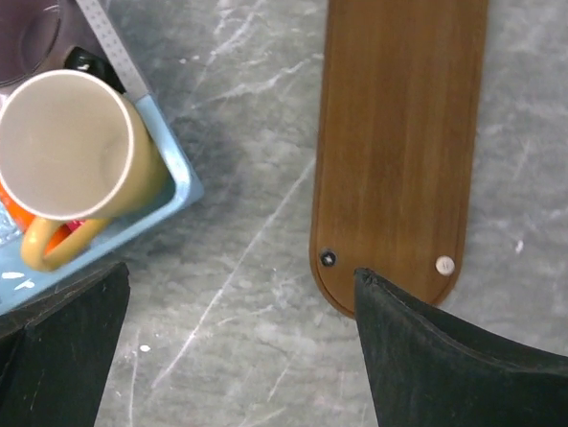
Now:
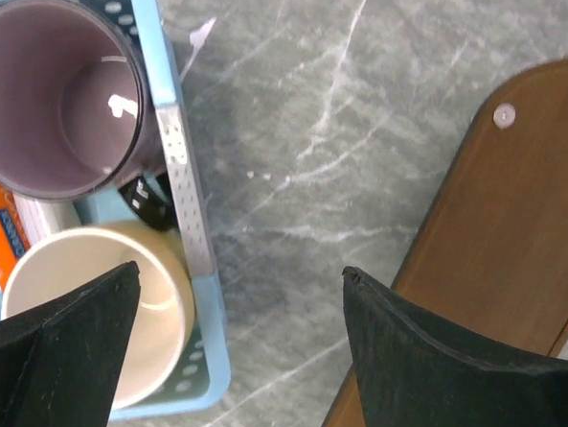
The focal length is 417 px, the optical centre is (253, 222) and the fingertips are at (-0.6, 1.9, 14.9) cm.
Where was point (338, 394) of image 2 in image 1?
[313, 209]
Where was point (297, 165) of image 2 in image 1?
[216, 39]
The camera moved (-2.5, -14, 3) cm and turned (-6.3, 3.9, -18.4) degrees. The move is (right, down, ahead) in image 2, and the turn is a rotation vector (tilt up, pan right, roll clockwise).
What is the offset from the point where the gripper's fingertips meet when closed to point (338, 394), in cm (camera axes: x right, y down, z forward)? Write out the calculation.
Same point in image 1: (313, 209)
Lens distortion: small
Corrected for the turn = (313, 209) rotated by (6.3, -3.9, 18.4) degrees = (293, 179)
Disparity in y = 179 - 394 = -215 px
Pixels from centre = 179 - 222 = -43 px
Depth = (focal length · move down - pixels from centre · move ahead) / disparity = (417 · (-14) - (-43) · 3) / (-215) = (-5838 - (-129)) / (-215) = -5709 / (-215) = 26.6 cm
Right of the camera = (x - centre x) · depth / focal length = (338 - 253) · 26.6 / 417 = 5.4 cm
Down from the camera = (y - centre y) · depth / focal length = (394 - 222) · 26.6 / 417 = 11.0 cm
From the fingertips = (right, down, depth) - fingertips = (5.4, 11.0, 26.6) - (-0.6, 1.9, 14.9) = (6.0, 9.1, 11.7) cm
Between the fingers? no
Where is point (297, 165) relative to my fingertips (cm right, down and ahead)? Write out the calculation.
Same point in image 1: (216, 39)
Lens distortion: small
Corrected for the turn = (216, 39) rotated by (6.3, -3.9, 18.4) degrees = (256, -26)
Disparity in y = -26 - 165 = -191 px
Pixels from centre = -26 - 222 = -248 px
Depth = (focal length · move down - pixels from centre · move ahead) / disparity = (417 · (-14) - (-248) · 3) / (-191) = (-5838 - (-744)) / (-191) = -5094 / (-191) = 26.7 cm
Right of the camera = (x - centre x) · depth / focal length = (297 - 253) · 26.7 / 417 = 2.8 cm
Down from the camera = (y - centre y) · depth / focal length = (165 - 222) · 26.7 / 417 = -3.6 cm
From the fingertips = (right, down, depth) - fingertips = (2.8, -3.6, 26.7) - (-0.6, 1.9, 14.9) = (3.4, -5.5, 11.8) cm
Between the fingers? no
